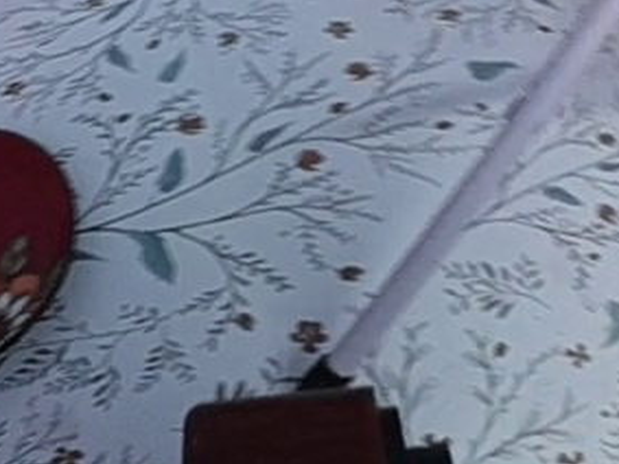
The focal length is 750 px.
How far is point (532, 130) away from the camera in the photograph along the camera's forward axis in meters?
0.265

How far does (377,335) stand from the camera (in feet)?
1.003

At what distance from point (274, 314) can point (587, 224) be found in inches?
6.74

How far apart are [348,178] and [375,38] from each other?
11.3 cm

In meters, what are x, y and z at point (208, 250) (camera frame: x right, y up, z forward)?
(-0.051, -0.010, 0.378)

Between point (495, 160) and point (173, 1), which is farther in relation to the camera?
point (173, 1)

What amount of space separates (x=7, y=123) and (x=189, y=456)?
1.311 ft

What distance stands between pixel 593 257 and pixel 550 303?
0.125ft

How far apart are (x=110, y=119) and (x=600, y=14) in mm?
288

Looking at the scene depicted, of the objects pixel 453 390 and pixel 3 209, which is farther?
pixel 3 209

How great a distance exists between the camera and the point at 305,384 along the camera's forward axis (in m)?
0.319

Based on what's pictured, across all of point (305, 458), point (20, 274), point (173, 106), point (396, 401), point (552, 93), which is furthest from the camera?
point (173, 106)

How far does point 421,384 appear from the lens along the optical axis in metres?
0.334

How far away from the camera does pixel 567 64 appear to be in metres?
0.257

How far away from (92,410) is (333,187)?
16.9 cm

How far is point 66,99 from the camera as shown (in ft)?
1.446

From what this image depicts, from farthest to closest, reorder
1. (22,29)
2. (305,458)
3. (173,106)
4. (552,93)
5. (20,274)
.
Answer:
(22,29) > (173,106) > (20,274) > (552,93) > (305,458)

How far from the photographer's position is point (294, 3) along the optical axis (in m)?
0.480

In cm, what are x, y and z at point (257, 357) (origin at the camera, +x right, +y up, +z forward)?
(-2.4, -5.9, 34.4)

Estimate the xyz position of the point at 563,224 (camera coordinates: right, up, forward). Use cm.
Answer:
(13.4, 0.4, 37.9)

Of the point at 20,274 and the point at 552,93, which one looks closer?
the point at 552,93

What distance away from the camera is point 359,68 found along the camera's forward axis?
1.460ft

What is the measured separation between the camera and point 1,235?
0.378 m
